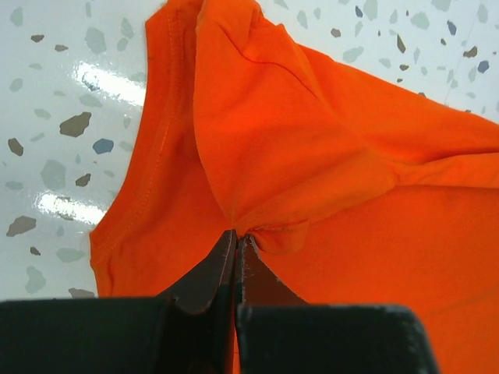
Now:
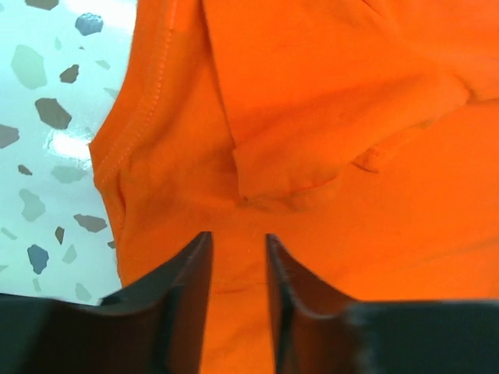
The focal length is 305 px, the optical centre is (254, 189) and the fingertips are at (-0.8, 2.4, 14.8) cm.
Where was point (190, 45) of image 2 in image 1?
[173, 165]
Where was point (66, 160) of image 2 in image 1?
[70, 243]
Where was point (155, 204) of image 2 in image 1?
[138, 282]
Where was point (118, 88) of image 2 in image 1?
[118, 191]
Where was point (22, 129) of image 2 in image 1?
[39, 219]
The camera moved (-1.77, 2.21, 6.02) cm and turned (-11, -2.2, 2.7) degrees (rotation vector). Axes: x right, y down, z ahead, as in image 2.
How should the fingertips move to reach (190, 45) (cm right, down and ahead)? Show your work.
Same point in image 1: (173, 165)
Lens distortion: small
Without the rotation = (173, 165) rotated by (11, 2.2, -2.7) degrees = (181, 109)
Shift in y = 109 - 45 = 64 px
Pixels from centre = 109 - 189 = -80 px
Depth = (focal length · move down - pixels from centre · move ahead) / shift = (305 · 2.21 - (-80) · 6.02) / 64 = (674.05 - (-481.6)) / 64 = 1155.65 / 64 = 18.1 cm
Right of the camera = (x - centre x) · depth / focal length = (190 - 254) · 18.1 / 305 = -3.8 cm
Down from the camera = (y - centre y) · depth / focal length = (45 - 189) · 18.1 / 305 = -8.5 cm
Offset = (right, down, depth) - fingertips = (-3.8, -8.5, 18.1) - (-0.8, 2.4, 14.8) = (-3.0, -10.9, 3.3) cm
Is that point where the fingertips would close? no
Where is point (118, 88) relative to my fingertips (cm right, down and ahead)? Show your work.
Same point in image 1: (118, 191)
Lens distortion: small
Without the rotation = (118, 191) rotated by (11, 2.2, -2.7) degrees = (129, 138)
Shift in y = 138 - 88 = 50 px
Pixels from centre = 138 - 189 = -51 px
Depth = (focal length · move down - pixels from centre · move ahead) / shift = (305 · 2.21 - (-51) · 6.02) / 50 = (674.05 - (-307.02)) / 50 = 981.07 / 50 = 19.6 cm
Right of the camera = (x - centre x) · depth / focal length = (118 - 254) · 19.6 / 305 = -8.7 cm
Down from the camera = (y - centre y) · depth / focal length = (88 - 189) · 19.6 / 305 = -6.5 cm
Offset = (right, down, depth) - fingertips = (-8.7, -6.5, 19.6) - (-0.8, 2.4, 14.8) = (-7.9, -8.9, 4.8) cm
Is that point where the fingertips would close? no
